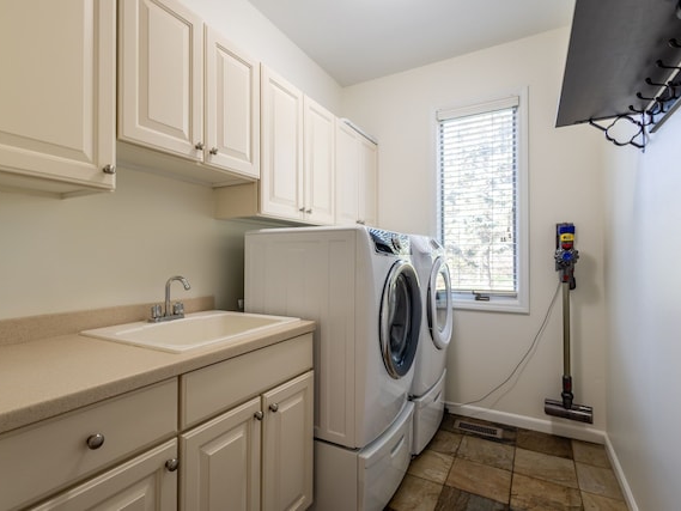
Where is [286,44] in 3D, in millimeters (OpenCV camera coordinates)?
(-389, -1504, 2551)

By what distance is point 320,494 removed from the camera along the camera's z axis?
1593 millimetres

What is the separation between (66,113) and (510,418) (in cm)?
302

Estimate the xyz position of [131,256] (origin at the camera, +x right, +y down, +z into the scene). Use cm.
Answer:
(-93, 1, 156)

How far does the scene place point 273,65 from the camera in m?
2.43

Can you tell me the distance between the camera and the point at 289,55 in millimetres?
2577

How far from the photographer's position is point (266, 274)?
1808 mm

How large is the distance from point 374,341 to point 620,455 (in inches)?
61.7

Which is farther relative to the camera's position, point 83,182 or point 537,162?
point 537,162

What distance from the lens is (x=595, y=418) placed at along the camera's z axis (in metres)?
2.40

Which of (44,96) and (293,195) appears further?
(293,195)

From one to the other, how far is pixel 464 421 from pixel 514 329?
29.9 inches

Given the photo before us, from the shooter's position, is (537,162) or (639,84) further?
(537,162)

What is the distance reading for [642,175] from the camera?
1.60m

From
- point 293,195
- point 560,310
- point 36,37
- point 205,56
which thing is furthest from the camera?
point 560,310

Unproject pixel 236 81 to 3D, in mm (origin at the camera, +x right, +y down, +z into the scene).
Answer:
(-489, -811, 1661)

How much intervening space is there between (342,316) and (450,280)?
1366 millimetres

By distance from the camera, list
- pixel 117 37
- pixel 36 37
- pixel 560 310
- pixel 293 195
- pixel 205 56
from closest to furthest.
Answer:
pixel 36 37, pixel 117 37, pixel 205 56, pixel 293 195, pixel 560 310

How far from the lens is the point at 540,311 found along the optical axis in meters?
2.57

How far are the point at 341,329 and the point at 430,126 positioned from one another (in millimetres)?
2070

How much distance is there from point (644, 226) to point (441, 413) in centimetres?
168

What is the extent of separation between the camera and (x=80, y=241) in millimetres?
1374

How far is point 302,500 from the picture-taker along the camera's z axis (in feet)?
4.89
